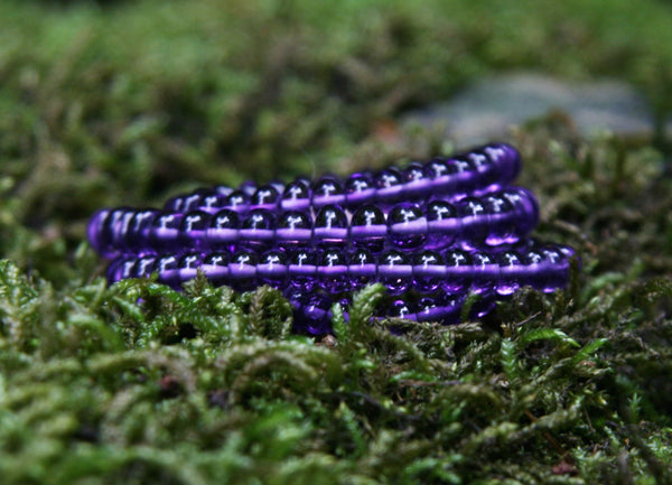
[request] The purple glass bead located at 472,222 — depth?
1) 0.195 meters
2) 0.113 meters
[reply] 2)
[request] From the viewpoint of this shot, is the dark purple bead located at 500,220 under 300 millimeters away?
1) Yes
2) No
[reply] 1)
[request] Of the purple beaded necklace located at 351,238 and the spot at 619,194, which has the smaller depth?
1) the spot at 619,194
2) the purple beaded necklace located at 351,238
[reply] 2)
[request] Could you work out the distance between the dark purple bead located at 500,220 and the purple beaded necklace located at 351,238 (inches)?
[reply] 0.8 inches
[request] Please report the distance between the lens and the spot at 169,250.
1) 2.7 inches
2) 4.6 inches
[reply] 2)
